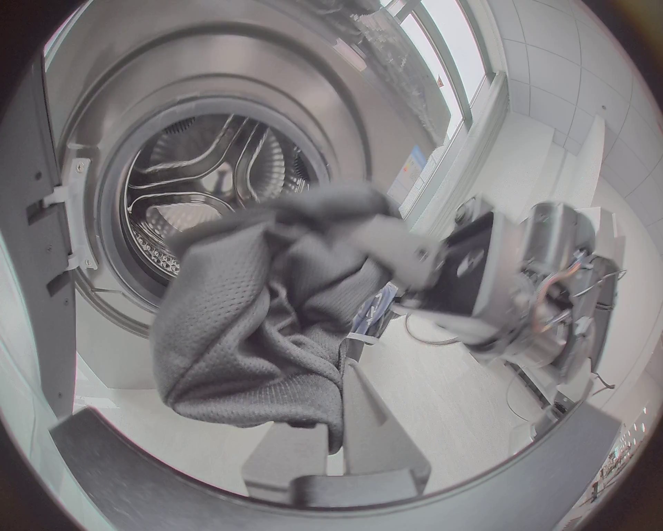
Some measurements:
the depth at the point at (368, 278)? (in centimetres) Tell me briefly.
Roughly 9.4 cm from the viewpoint.
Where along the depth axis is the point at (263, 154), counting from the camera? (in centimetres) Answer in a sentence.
It's 40.3 cm away.
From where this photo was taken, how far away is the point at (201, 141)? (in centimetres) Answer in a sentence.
I'd estimate 29.9 cm.
